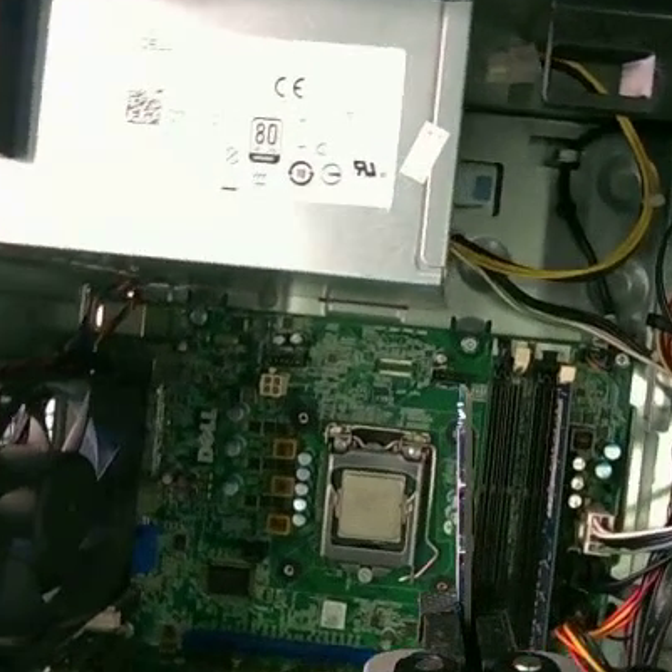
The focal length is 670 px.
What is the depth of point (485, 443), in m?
0.314
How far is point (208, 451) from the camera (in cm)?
32.3
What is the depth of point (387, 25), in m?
0.176
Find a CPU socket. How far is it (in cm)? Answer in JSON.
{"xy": [381, 468], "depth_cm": 31.6}
